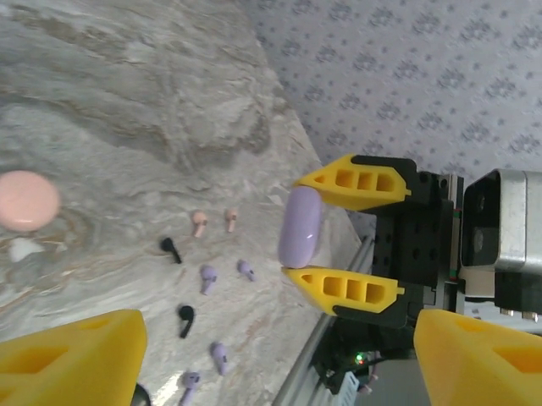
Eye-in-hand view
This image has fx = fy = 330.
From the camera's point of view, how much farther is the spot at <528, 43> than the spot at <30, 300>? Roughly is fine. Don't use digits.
thirty centimetres
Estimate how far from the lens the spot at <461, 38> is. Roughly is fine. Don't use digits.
sixty centimetres
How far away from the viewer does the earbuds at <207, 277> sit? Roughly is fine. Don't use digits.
thirty-nine centimetres
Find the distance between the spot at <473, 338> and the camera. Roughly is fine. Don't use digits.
eight centimetres
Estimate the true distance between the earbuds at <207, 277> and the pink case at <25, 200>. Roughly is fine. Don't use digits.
twenty centimetres
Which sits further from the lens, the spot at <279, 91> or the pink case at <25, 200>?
the spot at <279, 91>
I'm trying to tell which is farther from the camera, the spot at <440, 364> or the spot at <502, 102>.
the spot at <502, 102>
